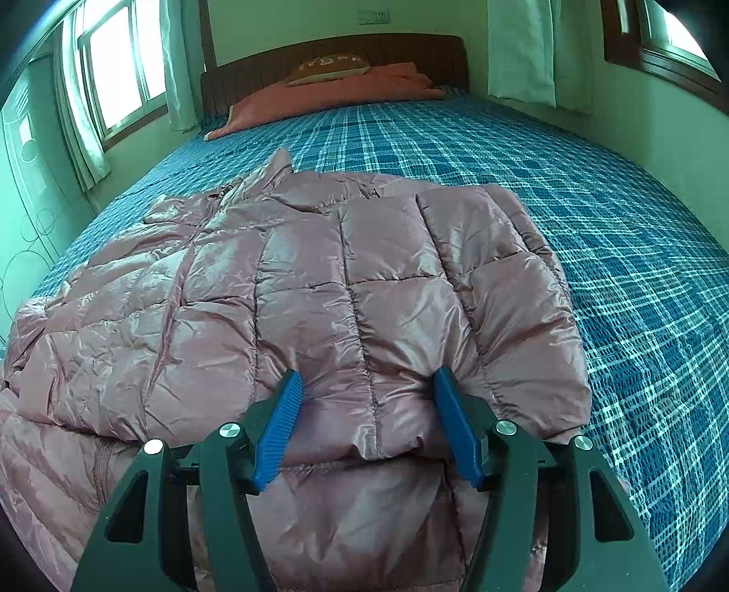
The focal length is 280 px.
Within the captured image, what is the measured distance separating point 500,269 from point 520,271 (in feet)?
0.036

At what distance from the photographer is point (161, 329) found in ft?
0.401

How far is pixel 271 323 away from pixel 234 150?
2.115 ft

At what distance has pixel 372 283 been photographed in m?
0.143

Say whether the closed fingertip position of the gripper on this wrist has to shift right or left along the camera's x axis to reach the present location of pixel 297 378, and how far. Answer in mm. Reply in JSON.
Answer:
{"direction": "left", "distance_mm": 29}

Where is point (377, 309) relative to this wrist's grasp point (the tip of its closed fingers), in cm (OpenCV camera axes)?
(0.3, -3.4, 0.3)

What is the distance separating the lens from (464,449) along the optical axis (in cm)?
7.1

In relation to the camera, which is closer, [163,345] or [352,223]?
[163,345]

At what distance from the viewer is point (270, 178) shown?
10.24 inches

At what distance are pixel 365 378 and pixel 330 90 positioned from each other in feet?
3.626

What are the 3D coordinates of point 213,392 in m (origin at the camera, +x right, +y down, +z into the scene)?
(-0.066, 0.037, 0.102)

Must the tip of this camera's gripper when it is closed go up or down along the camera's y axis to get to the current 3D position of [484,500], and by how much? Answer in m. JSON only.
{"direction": "down", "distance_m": 0.032}

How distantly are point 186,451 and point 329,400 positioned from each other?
59 millimetres

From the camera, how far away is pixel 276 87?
2.918ft

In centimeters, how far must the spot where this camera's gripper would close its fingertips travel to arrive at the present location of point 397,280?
5.3

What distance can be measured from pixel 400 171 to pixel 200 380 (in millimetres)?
275

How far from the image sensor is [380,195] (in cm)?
21.4

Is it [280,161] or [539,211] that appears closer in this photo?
[539,211]

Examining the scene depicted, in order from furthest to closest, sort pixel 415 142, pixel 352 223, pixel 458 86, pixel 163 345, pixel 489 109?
1. pixel 458 86
2. pixel 489 109
3. pixel 415 142
4. pixel 352 223
5. pixel 163 345

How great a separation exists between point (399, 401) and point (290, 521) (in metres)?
0.064

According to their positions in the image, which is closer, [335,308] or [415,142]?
[335,308]

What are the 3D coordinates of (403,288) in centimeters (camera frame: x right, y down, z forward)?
(1.8, -0.8, 13.8)

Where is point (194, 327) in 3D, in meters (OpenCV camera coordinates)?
(-0.090, 0.012, 0.126)

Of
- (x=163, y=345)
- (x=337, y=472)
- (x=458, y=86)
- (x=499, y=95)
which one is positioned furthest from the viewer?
(x=458, y=86)

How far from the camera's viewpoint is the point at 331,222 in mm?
186

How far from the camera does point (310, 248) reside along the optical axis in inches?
6.63

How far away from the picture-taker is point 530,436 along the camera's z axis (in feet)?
0.214
